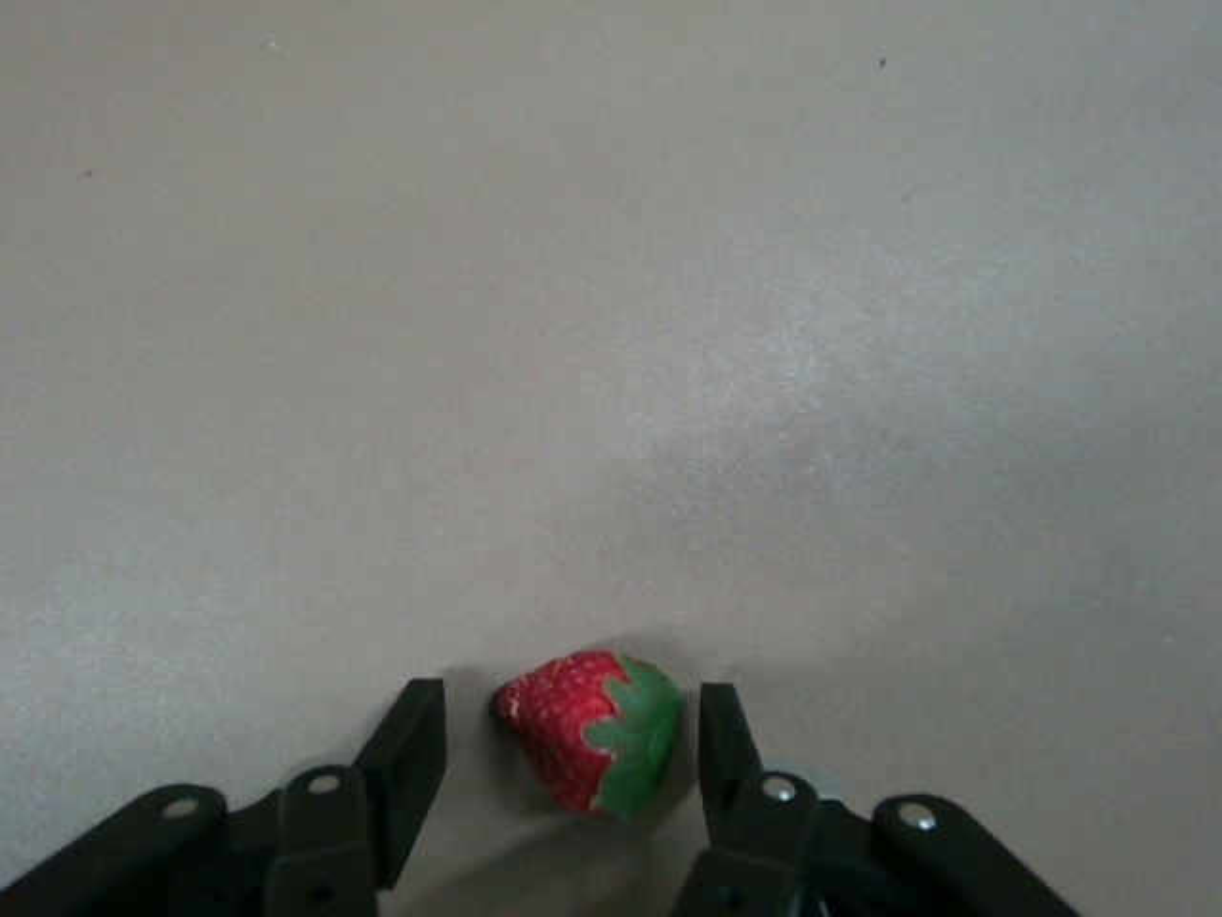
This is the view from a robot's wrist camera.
1. Give me the range from the camera to the strawberry. Use a full sentence.
The camera's distance to the strawberry comes out to 137 mm.
2. Teleop here, how wide is the strawberry so I can set the jaws? Use a full sentence.
A grasp on the strawberry requires a jaw opening of about 32 mm.
